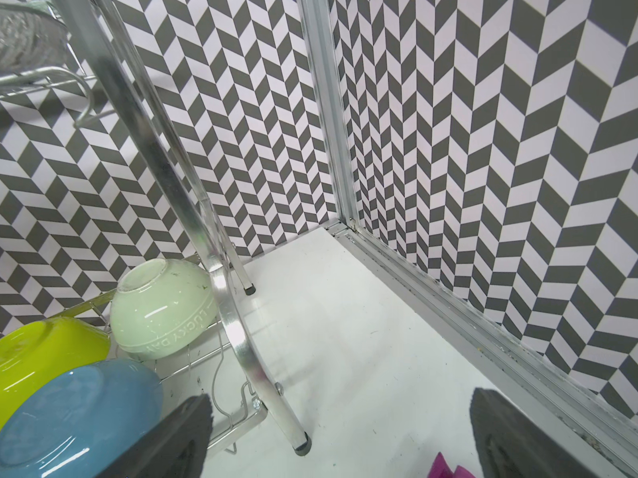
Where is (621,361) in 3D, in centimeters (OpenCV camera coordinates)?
(26.4, 10.0, 24.0)

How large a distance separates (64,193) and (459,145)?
1.594 ft

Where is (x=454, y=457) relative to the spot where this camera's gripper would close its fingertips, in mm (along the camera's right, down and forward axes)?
(106, 105, 112)

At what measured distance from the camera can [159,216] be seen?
0.401 meters

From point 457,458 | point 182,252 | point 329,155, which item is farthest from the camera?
point 329,155

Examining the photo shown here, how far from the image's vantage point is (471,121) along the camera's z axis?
10.79 inches

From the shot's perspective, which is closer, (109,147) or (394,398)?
(394,398)

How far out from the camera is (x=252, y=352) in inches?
6.39

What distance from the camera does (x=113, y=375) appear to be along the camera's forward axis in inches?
7.94

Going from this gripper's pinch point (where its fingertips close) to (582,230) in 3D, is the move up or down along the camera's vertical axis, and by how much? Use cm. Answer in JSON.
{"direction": "up", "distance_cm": 5.9}

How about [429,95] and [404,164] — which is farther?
[404,164]

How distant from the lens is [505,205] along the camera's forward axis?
277 millimetres

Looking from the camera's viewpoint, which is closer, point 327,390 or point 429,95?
point 327,390

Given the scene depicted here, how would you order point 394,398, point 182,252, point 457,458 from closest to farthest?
point 457,458, point 394,398, point 182,252

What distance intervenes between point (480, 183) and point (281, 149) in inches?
11.76

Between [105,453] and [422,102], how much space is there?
410 mm

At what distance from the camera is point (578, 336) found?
0.263 m

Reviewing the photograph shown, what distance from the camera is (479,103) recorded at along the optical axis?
0.261m

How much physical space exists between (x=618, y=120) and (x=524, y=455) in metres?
0.227

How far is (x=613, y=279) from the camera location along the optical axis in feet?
0.731

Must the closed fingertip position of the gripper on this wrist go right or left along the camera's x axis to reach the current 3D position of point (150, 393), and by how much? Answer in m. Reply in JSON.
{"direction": "left", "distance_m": 0.134}

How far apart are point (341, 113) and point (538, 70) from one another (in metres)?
0.282

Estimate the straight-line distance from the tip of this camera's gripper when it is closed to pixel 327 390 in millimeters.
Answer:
192

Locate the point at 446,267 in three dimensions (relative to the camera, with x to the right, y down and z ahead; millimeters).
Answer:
(176, 37, 377)

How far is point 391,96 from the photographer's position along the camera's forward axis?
0.352m

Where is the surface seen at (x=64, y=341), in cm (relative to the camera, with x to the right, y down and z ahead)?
(-25.0, 9.4, 25.3)

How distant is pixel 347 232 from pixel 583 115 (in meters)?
0.343
